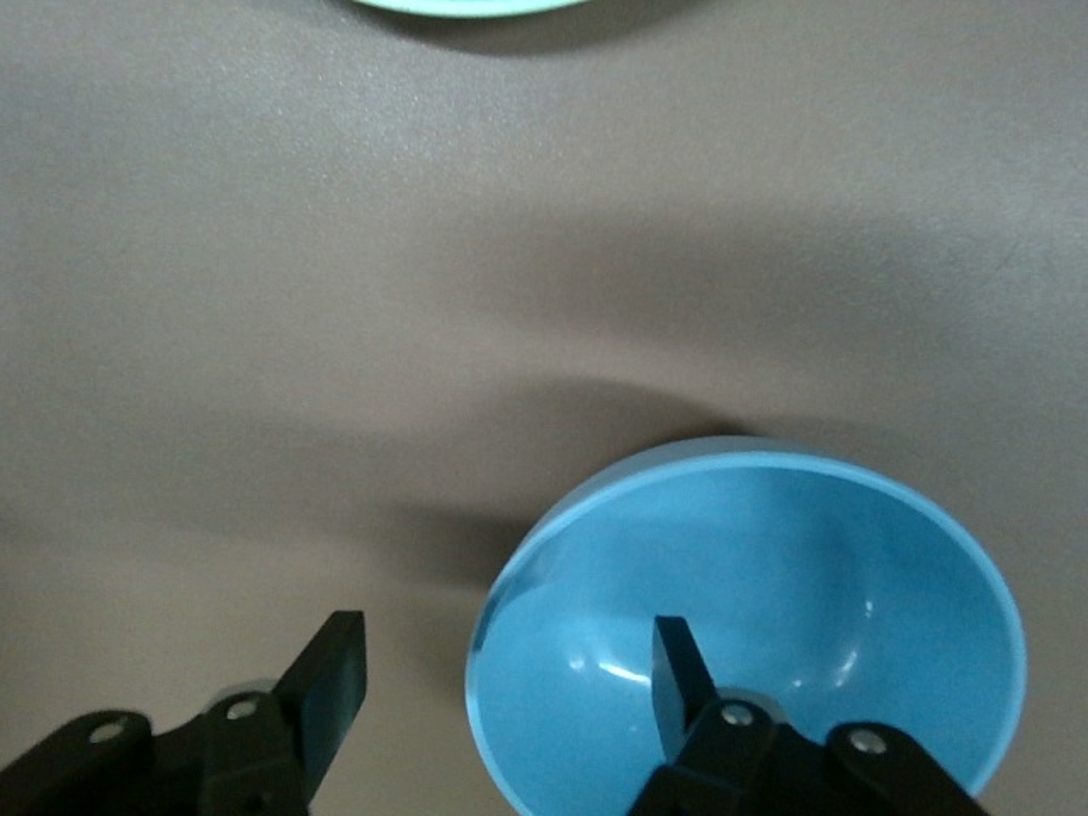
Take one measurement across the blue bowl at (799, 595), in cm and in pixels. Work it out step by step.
Real size ≈ 12.6 cm
Opposite edges: (472, 637), (1015, 606)
Size in the image = √((1015 - 472)² + (637 - 606)²) = 544 px
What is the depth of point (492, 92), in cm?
17.0
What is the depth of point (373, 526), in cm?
21.3
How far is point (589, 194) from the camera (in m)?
0.177
